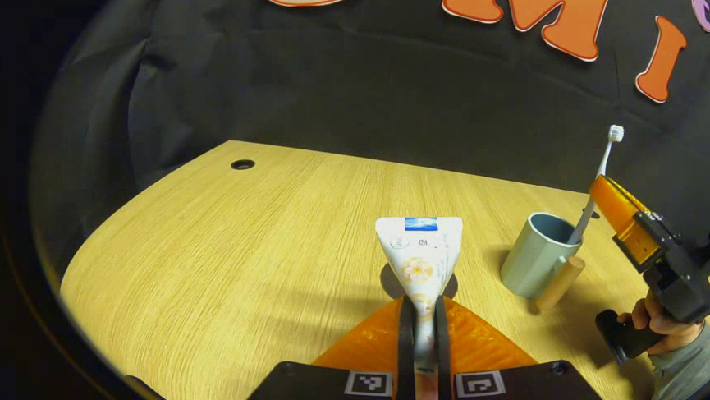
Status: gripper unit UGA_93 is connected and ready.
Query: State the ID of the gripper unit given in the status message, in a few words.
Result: UGA_93
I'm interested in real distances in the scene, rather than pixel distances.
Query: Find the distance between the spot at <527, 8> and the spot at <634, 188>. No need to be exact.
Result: That's roughly 709 millimeters.
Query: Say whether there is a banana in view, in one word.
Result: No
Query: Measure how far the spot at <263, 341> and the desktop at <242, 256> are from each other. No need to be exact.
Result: Roughly 143 millimeters.
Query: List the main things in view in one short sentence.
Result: A mug, a toothbrush, a white tube, two grippers, a hand and orange letters on a dark backdrop are in view.
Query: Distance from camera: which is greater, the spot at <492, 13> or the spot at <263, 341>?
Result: That's the spot at <492, 13>.
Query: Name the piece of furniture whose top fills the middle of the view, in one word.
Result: Table
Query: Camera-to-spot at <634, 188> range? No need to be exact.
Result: Close to 470 millimeters.
